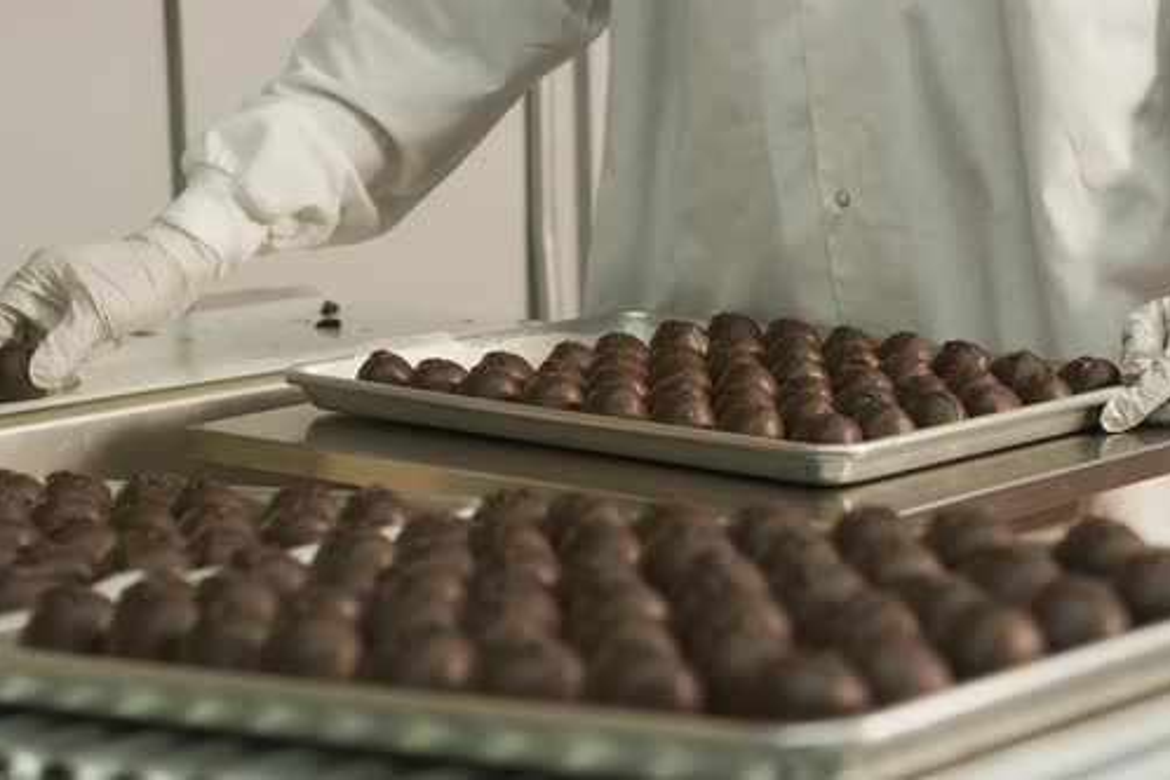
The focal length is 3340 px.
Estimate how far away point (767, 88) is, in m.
2.280
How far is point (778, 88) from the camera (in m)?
2.276
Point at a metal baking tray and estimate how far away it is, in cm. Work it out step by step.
Pixel: (654, 433)
Edges: (287, 377), (1084, 426)
Apparent span = sqrt((1084 - 287)**2 + (426 - 377)**2) = 799 px
Real span ~ 43.2 cm
Depth = focal length * real span / apparent span = 3340 * 43.2 / 799 = 180.6 cm
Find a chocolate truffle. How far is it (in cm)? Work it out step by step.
Pixel: (811, 689)
Edges: (760, 689), (868, 689)
Apparent span = 868 - 760 = 108 px
Real span ~ 4.1 cm
Depth = focal length * real span / apparent span = 3340 * 4.1 / 108 = 126.8 cm
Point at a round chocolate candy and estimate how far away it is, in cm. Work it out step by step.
Pixel: (424, 661)
Edges: (365, 663), (475, 661)
Apparent span = sqrt((475 - 365)**2 + (663 - 661)**2) = 110 px
Real span ~ 4.3 cm
Depth = focal length * real span / apparent span = 3340 * 4.3 / 110 = 130.6 cm
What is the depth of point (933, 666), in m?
1.276
